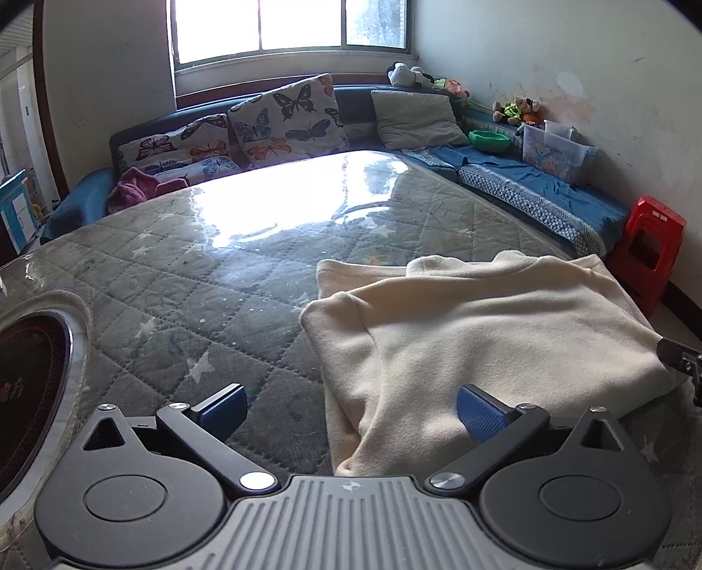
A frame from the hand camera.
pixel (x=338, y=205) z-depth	36.5 centimetres
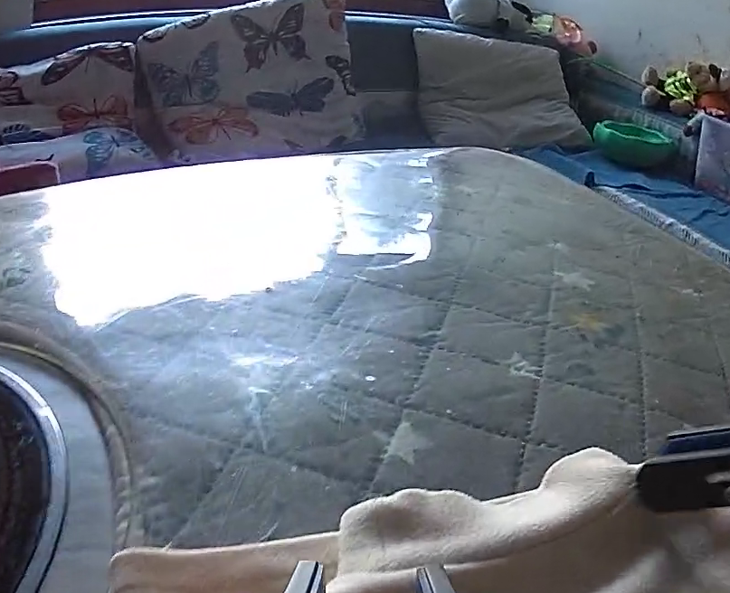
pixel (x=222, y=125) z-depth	172.2 centimetres
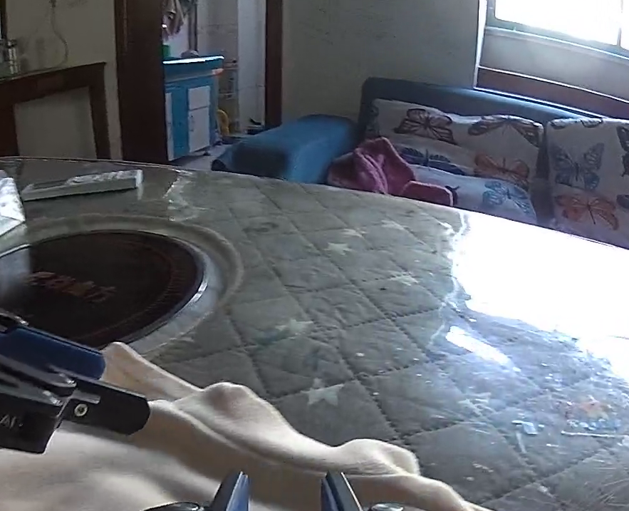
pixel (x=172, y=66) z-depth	283.8 centimetres
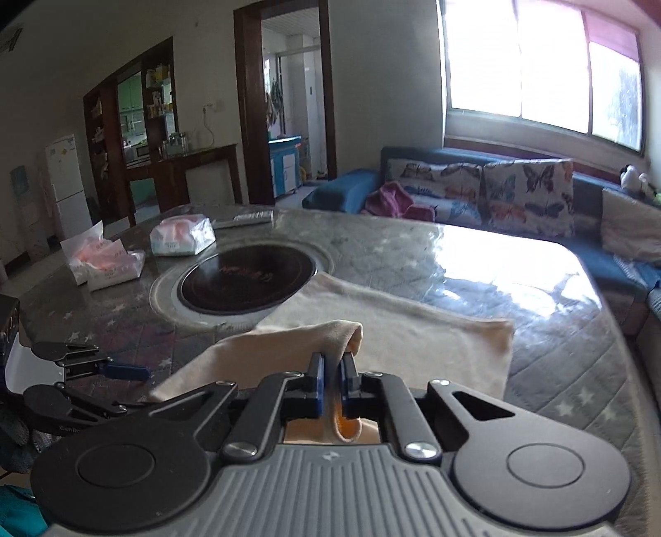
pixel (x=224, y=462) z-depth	5.1 centimetres
